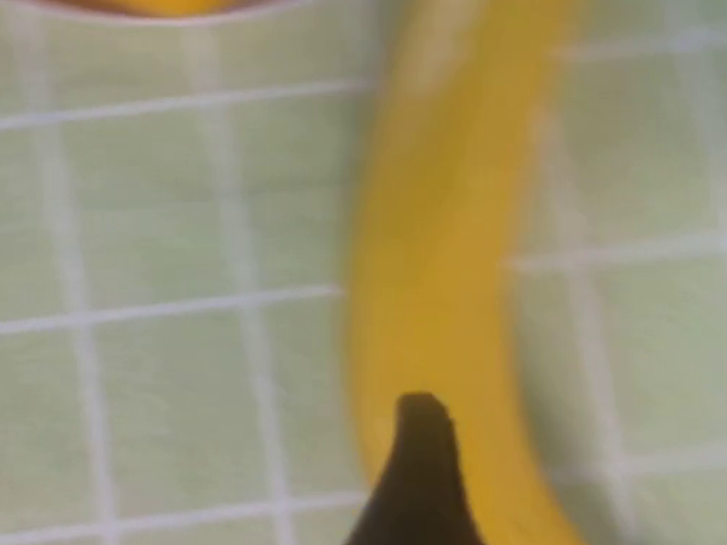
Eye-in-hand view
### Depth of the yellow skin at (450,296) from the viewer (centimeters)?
Approx. 21.0 centimeters.

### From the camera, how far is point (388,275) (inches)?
Approx. 8.2 inches.

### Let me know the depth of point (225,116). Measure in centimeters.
Approx. 20.8 centimeters.

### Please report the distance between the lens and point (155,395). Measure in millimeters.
Approx. 202 millimeters.

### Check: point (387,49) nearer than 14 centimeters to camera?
No.

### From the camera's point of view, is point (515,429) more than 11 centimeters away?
Yes.

